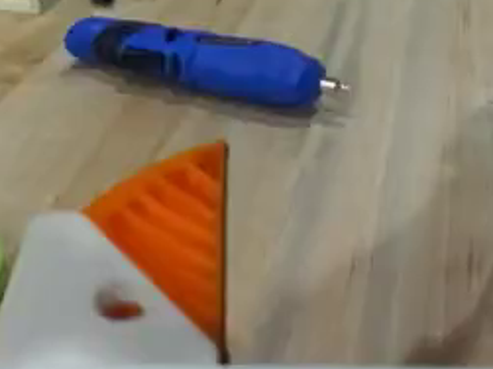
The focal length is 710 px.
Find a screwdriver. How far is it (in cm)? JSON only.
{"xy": [240, 67], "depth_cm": 50.4}
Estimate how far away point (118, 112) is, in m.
0.519
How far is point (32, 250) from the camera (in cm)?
15.0
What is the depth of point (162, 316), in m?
0.136
